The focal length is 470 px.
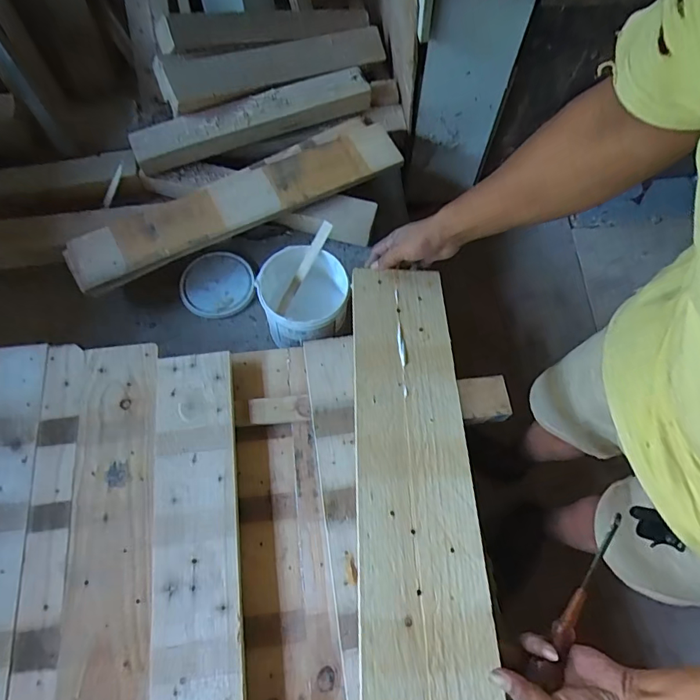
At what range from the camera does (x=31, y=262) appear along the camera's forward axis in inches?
46.77

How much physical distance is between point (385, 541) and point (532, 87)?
129.8 cm

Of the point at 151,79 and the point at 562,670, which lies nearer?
the point at 562,670

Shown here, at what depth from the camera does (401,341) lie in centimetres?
64.5

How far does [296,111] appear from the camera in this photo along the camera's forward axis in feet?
3.992

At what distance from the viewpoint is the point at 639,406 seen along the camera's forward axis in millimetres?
509

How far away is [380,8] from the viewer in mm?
1450

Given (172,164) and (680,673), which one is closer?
(680,673)

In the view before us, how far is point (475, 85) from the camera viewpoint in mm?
1209

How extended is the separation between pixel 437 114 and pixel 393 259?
2.710 ft

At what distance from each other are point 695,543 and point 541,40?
1.168m

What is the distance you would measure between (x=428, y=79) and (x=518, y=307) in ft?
2.191

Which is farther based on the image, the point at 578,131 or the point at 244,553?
the point at 244,553

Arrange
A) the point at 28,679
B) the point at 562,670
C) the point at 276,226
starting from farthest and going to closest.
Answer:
the point at 276,226 → the point at 28,679 → the point at 562,670

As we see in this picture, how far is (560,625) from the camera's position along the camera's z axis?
0.471 metres

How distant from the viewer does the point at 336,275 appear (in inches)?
40.14

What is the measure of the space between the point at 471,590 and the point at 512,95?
4.226 ft

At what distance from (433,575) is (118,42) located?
1.565 m

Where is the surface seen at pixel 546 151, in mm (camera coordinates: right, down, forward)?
(191, -193, 454)

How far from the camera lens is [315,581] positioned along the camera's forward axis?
0.790 m

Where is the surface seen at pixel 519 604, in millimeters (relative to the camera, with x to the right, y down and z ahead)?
(373, 559, 1026)

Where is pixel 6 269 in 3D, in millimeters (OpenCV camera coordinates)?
(-865, -204, 1176)

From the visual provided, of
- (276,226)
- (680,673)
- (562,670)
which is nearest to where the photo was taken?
(680,673)
